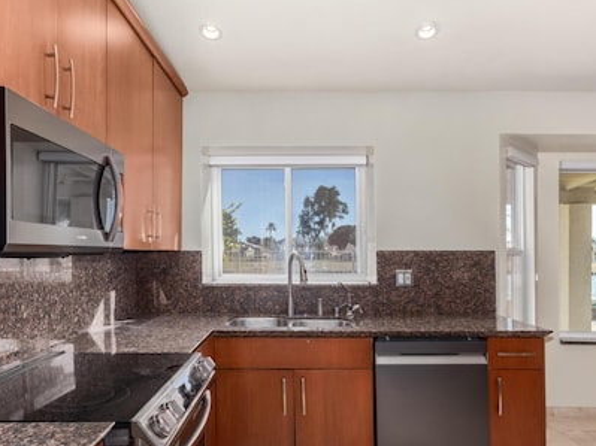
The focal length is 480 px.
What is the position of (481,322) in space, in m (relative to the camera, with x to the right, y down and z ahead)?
(1.02, 0.56, 2.65)

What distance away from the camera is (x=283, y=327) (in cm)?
276

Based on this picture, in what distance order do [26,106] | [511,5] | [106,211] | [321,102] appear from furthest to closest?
[321,102], [511,5], [106,211], [26,106]

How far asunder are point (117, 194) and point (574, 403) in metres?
3.58

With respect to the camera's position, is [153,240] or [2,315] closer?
[2,315]

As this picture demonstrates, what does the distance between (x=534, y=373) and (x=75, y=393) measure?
213cm

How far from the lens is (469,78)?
2.93 m

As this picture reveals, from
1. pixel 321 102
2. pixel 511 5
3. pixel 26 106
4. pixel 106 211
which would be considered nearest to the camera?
pixel 26 106

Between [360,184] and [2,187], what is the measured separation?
2436 millimetres

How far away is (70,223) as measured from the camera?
1420mm

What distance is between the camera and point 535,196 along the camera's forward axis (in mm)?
3508

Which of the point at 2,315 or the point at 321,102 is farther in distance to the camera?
the point at 321,102

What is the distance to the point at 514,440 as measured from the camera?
240cm

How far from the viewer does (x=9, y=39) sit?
50.4 inches

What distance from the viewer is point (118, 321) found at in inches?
108

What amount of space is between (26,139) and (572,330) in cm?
386

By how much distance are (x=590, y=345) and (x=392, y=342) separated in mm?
2084

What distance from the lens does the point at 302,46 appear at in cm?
259

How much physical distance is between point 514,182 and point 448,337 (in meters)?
1.55

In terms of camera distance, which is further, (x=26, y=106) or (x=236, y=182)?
(x=236, y=182)

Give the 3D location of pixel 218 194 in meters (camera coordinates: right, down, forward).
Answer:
(-0.54, -0.19, 3.32)

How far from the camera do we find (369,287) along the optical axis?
307 centimetres

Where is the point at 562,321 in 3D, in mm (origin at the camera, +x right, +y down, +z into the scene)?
(2031, 760, 3662)
